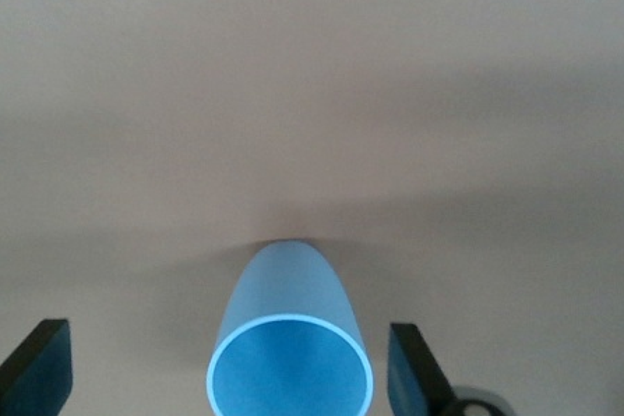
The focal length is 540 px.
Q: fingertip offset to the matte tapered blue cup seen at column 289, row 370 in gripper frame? 0.9 in right, 3.5 in down, 5.3 in forward
